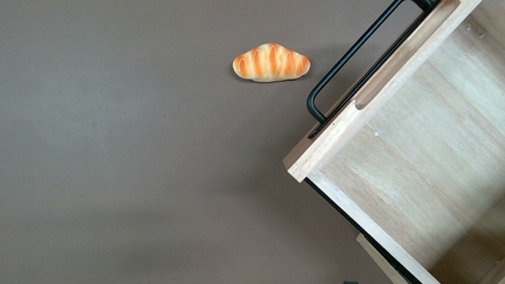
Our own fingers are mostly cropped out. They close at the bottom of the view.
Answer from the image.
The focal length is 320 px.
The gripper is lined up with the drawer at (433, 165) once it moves 0.218 metres to the right and 0.016 metres up.
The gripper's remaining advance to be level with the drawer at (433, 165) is 0.243 metres.
